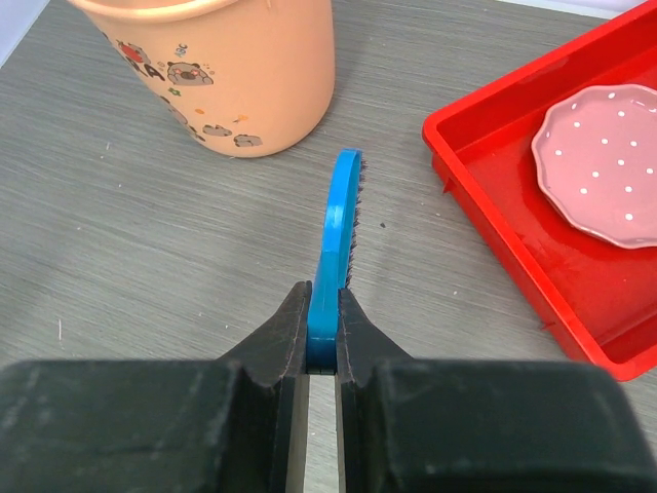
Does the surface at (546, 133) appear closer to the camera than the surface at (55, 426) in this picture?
Nope.
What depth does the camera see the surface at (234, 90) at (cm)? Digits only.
36.5
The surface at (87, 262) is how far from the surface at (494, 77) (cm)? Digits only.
55.1
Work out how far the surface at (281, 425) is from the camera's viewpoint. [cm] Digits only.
6.2
